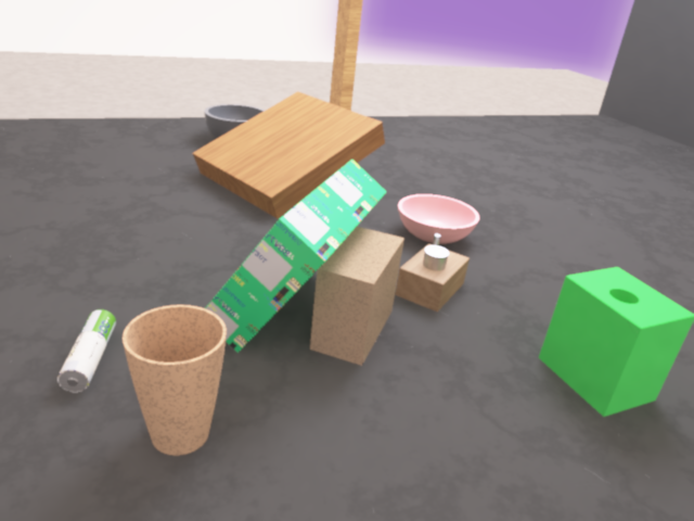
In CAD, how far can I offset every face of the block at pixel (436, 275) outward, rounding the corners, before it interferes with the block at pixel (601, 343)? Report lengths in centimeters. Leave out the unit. 8.8
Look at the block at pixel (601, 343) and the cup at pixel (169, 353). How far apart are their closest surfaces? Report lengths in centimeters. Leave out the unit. 24.0
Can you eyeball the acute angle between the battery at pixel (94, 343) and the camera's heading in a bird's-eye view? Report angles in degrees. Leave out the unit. 9
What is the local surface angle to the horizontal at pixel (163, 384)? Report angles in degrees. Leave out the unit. 84
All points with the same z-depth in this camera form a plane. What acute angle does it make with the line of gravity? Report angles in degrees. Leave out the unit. 29
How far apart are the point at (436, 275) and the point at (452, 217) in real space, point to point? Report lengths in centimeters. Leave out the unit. 16.4
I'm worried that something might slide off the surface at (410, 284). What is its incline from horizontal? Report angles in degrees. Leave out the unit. 90
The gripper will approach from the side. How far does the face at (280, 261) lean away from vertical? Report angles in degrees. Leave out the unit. 0
